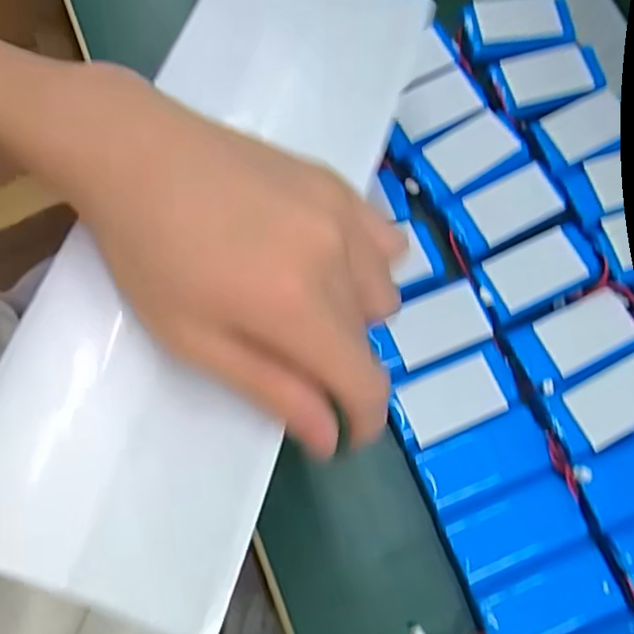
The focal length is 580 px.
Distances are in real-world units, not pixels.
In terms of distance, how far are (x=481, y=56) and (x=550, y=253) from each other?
0.13m

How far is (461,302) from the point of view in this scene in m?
0.31

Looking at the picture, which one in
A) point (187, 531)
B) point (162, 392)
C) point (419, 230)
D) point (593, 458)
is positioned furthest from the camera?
point (419, 230)

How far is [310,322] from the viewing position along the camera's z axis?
19.0 cm

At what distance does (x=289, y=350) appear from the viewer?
0.635 ft

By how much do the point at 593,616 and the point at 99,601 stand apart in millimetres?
228

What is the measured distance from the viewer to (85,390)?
8.88 inches

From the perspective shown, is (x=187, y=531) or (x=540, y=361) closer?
(x=187, y=531)

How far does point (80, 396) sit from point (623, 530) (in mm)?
264

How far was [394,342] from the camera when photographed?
0.31 m

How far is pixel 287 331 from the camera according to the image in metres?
0.19

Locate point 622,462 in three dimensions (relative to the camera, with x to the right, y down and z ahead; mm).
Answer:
(155, 74, 296)

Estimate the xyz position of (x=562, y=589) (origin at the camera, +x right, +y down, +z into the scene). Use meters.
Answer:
(0.120, 0.133, 0.285)

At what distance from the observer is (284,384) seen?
19.9 centimetres

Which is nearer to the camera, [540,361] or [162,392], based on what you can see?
[162,392]

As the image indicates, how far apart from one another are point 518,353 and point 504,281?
4.0 centimetres

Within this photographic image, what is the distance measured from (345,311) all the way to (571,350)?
170mm

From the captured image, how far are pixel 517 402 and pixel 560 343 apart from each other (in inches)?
1.55

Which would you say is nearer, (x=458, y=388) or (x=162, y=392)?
(x=162, y=392)

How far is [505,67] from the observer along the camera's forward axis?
35.0 cm

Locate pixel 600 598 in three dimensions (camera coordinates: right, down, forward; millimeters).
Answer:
(137, 137, 283)

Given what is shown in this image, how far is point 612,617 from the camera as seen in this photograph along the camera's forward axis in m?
0.28

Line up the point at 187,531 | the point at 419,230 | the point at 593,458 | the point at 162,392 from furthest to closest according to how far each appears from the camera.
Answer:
the point at 419,230, the point at 593,458, the point at 162,392, the point at 187,531
